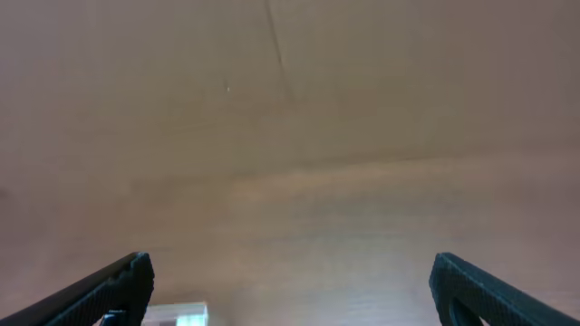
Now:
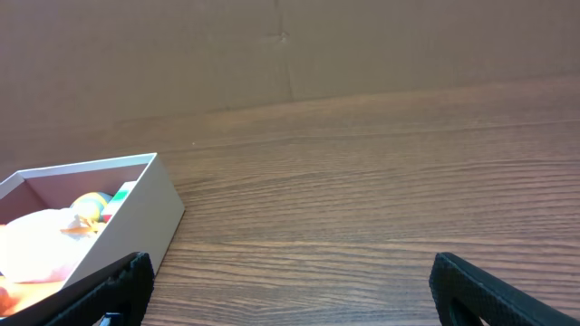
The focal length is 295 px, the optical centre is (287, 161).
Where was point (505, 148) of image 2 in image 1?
[514, 260]
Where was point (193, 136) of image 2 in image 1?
[217, 218]
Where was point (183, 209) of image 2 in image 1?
out of view
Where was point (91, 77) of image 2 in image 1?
[104, 155]
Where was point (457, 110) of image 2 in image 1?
[469, 196]
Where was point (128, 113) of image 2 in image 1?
[145, 180]
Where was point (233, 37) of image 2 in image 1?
[245, 122]
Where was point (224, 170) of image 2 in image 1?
[257, 275]
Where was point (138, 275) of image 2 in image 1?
on the gripper
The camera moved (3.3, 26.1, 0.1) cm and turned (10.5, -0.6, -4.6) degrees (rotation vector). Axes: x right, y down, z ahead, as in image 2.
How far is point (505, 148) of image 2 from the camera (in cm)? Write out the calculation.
Match in image 1: (514, 260)
Lens distortion: small
Corrected for the turn = (514, 260) rotated by (-10.5, 0.6, 4.6) degrees = (528, 347)
Parallax in y = 347 - 148 = 199 px
Pixels from centre = 347 - 161 = 186 px
Depth = (focal length · move down - pixels from centre · move ahead) / parallax = (295 · 26.1 - 186 · 0.1) / 199 = (7699.5 - 18.6) / 199 = 7680.9 / 199 = 38.6 cm
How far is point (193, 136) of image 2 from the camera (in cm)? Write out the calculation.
Match in image 1: (217, 218)
Lens distortion: small
Corrected for the turn = (217, 218) rotated by (-10.5, 0.6, 4.6) degrees = (210, 270)
Parallax in y = 270 - 136 = 134 px
Pixels from centre = 270 - 161 = 109 px
Depth = (focal length · move down - pixels from centre · move ahead) / parallax = (295 · 26.1 - 109 · 0.1) / 134 = (7699.5 - 10.9) / 134 = 7688.6 / 134 = 57.4 cm
